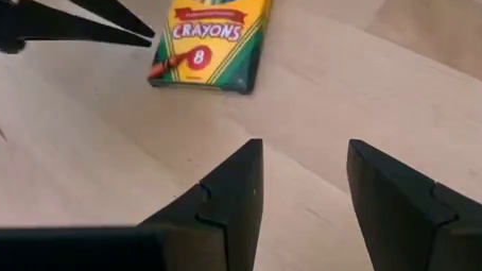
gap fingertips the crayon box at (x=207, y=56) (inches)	5.4
